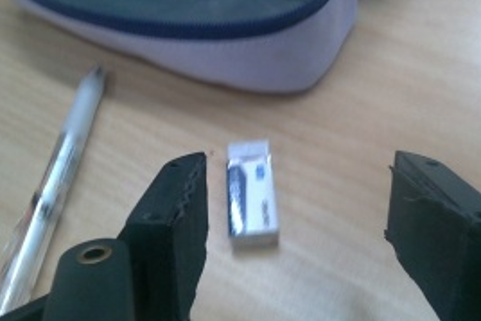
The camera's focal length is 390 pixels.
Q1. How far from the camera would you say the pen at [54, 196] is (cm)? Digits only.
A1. 15.5

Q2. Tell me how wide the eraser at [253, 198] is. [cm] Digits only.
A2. 1.7

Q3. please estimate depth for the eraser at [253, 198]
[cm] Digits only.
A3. 14.6

